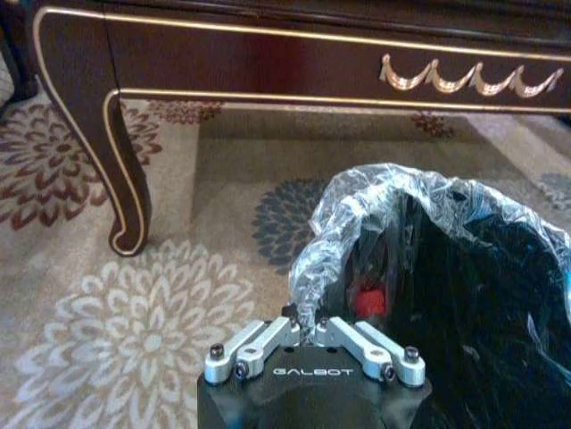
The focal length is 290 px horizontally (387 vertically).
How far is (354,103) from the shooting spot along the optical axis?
2.037ft

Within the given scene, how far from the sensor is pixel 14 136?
0.935 metres

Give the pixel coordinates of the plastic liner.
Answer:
(357, 224)

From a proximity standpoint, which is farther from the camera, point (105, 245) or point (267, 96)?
point (105, 245)

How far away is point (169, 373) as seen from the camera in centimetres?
54.9

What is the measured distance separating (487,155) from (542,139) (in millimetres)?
431

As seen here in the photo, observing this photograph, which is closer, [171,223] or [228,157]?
[171,223]

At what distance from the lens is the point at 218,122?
114.8 cm

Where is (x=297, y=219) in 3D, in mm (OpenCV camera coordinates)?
(24, 12, 864)

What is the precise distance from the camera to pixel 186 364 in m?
0.564

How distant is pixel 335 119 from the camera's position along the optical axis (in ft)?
4.244

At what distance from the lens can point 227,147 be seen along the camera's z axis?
1.049 meters

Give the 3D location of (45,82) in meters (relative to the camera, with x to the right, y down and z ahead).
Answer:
(-0.418, -0.167, 0.492)

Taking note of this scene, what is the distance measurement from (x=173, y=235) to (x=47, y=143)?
0.553 metres

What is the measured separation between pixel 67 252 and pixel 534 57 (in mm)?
1138

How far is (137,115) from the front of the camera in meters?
1.101

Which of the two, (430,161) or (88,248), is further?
(430,161)

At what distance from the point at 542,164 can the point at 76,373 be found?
1.729 m
